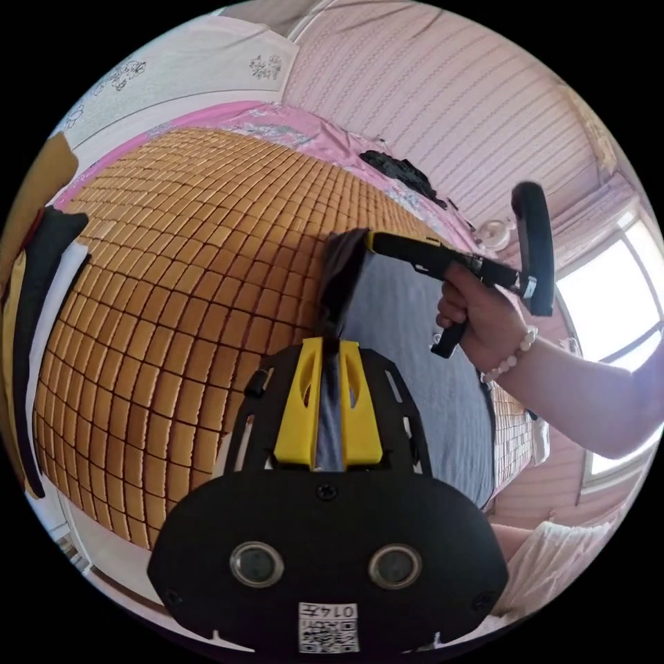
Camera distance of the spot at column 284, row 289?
25.5 cm
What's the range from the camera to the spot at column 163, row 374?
15.5 cm
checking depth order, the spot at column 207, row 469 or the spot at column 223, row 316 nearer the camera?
the spot at column 207, row 469
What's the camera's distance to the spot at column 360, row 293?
31.2 cm
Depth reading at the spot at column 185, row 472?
13.2 cm
